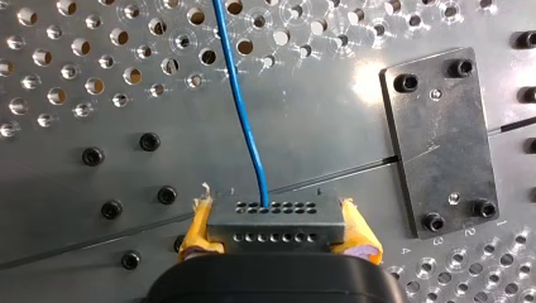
Input: If the plate at column 440, row 138 is the target, which direction of camera turn would worsen the aim, left or right?
Output: Left
Input: Suppose the lens faces north horizontally: is the plate at column 440, row 138 more to the east or west of the image centre?
Output: East
